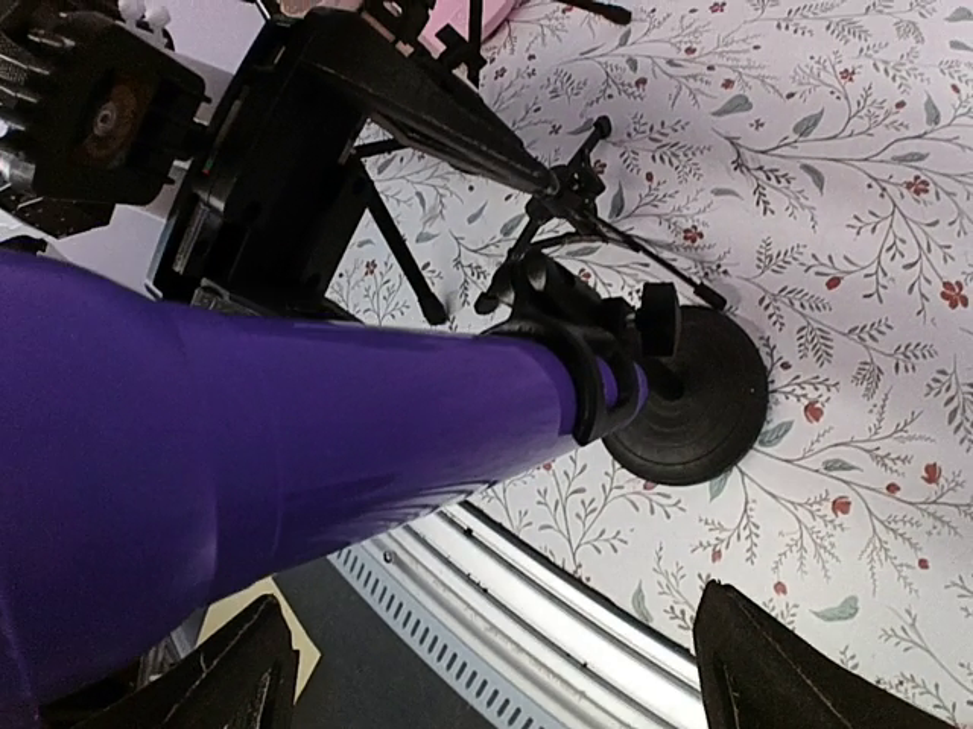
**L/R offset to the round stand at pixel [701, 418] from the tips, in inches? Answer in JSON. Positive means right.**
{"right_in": 4.8}

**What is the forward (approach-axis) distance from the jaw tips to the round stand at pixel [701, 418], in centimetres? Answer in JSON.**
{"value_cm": 17.8}

